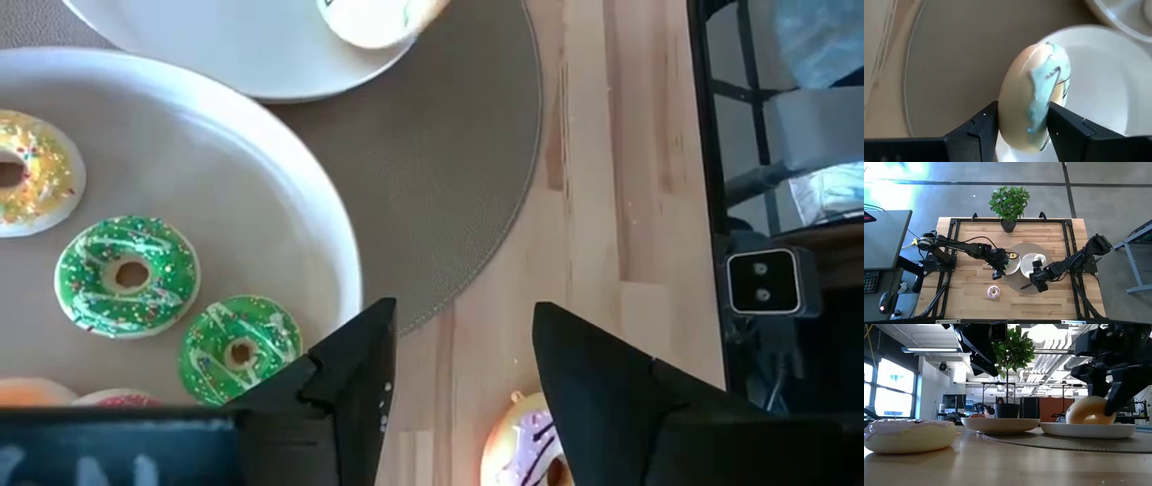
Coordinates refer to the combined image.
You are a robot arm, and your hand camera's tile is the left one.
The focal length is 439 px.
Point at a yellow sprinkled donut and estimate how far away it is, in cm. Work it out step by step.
Position in the image: (30, 171)
Opposite edges: (43, 121), (43, 230)
Size in the image = 230 - 121 = 109 px
Physical size ≈ 4.3 cm
Distance = focal length · physical size / size in the image = 439 · 4.3 / 109 = 17.3 cm
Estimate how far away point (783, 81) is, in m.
1.619
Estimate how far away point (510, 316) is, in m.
0.261
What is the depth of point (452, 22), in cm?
28.6
